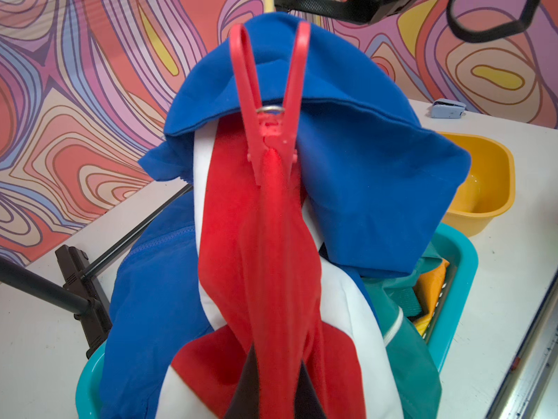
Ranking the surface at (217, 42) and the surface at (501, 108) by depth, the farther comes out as the surface at (217, 42).
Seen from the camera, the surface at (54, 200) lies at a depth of 529 millimeters.
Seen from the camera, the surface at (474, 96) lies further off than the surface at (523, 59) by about 94 millimeters.
